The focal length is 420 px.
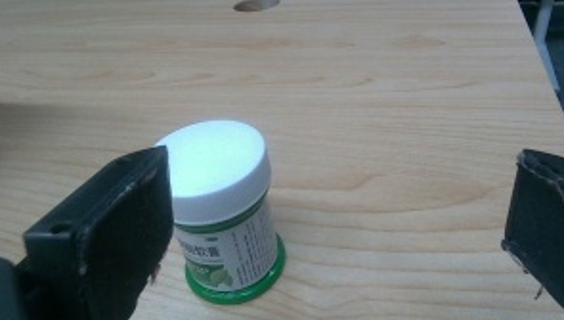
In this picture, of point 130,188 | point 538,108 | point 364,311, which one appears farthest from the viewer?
point 538,108

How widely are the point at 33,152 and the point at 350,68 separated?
0.685 feet

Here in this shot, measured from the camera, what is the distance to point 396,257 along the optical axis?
0.157 m

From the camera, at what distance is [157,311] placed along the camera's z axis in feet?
0.502

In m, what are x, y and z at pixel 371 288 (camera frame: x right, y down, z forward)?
(0.032, 0.046, 0.149)

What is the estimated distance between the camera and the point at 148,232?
0.272 ft

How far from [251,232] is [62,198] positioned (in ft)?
0.415

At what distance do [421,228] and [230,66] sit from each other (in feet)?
0.675

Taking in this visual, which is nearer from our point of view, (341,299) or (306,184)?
(341,299)

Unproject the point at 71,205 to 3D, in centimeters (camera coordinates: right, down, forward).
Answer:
(-3.4, 0.7, 6.9)

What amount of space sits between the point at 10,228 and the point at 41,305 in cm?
16.6

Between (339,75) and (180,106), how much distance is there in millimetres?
109

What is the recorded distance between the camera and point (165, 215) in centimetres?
9.1

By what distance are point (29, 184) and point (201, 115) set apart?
101mm

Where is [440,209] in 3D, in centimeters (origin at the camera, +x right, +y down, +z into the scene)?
(6.7, 2.1, 17.4)

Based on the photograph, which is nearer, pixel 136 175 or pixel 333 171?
pixel 136 175

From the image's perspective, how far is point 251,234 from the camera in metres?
0.139

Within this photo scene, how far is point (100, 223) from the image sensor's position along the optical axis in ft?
0.217

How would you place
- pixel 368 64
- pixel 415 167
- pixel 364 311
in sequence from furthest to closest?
pixel 368 64, pixel 415 167, pixel 364 311

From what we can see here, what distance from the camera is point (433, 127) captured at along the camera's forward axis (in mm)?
221

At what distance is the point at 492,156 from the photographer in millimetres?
196

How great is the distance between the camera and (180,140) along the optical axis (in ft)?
0.473

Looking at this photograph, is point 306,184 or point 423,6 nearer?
point 306,184
